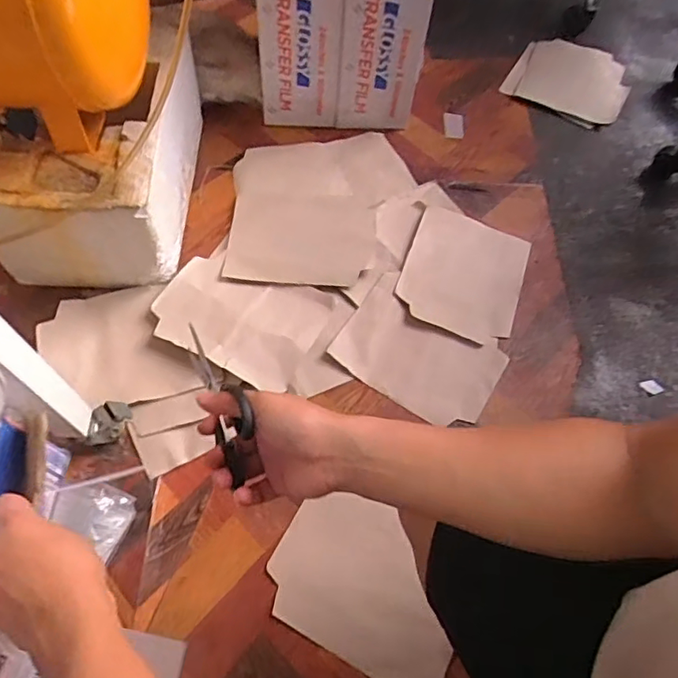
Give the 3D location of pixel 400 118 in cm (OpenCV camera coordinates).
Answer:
(13.3, -47.8, 119.4)

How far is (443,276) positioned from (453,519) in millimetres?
659

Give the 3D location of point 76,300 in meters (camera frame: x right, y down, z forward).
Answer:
(-0.448, -0.065, 0.940)

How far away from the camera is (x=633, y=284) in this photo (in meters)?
1.048

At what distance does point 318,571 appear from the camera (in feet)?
2.530

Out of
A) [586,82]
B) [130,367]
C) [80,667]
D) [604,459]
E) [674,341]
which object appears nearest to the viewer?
[80,667]

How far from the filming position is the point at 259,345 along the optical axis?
90.4cm

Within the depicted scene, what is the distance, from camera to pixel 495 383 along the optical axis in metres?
0.930

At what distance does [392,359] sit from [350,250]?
23.4 cm

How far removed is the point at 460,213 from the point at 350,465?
0.810 metres

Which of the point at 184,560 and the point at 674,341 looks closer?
the point at 184,560

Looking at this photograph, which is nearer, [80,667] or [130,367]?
[80,667]

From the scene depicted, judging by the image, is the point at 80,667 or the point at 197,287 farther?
the point at 197,287

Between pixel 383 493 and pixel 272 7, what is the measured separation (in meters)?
0.908

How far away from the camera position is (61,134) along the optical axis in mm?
812

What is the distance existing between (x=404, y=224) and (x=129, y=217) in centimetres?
50.8

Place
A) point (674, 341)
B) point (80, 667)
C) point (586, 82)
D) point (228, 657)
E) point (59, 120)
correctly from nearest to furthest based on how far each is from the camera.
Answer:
1. point (80, 667)
2. point (228, 657)
3. point (59, 120)
4. point (674, 341)
5. point (586, 82)

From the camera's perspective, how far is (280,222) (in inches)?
41.27

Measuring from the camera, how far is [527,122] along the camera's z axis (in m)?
1.253

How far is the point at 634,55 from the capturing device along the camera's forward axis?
1.392 m

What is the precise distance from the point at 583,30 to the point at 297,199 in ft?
2.866

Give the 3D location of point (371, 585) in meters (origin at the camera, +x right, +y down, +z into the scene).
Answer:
(0.045, 0.345, 0.772)

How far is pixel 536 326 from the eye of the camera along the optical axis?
0.984 m
